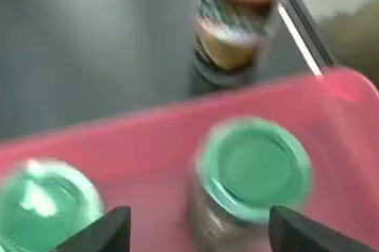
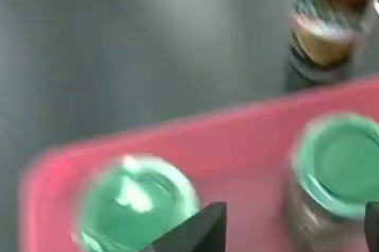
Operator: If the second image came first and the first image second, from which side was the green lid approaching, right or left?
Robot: Right.
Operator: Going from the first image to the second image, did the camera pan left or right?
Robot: Left.
